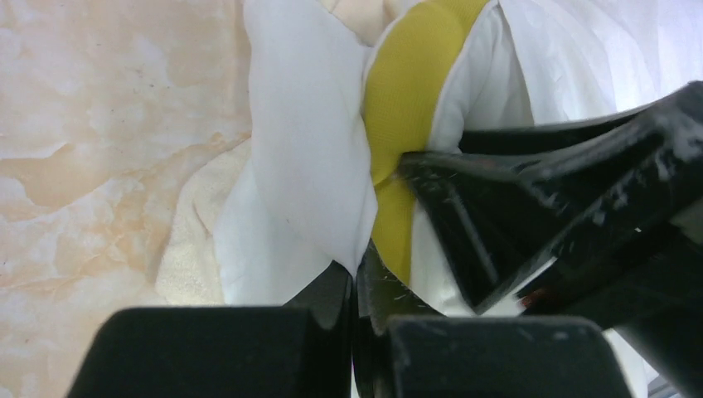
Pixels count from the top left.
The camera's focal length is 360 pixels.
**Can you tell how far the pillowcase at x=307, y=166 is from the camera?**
15.6 centimeters

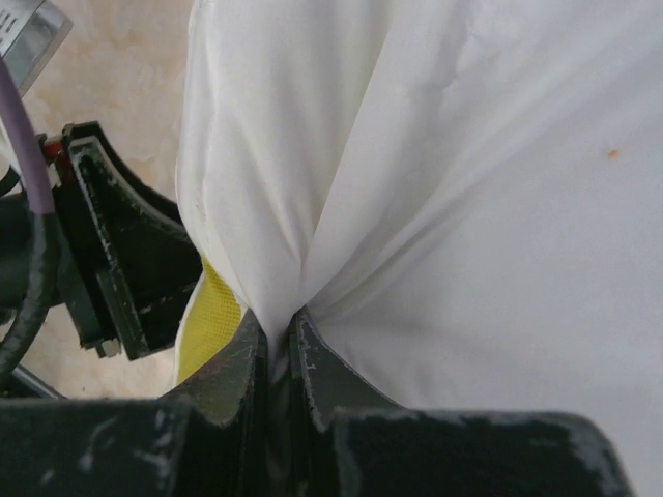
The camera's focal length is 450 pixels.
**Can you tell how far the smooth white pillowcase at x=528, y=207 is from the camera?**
22.7 centimeters

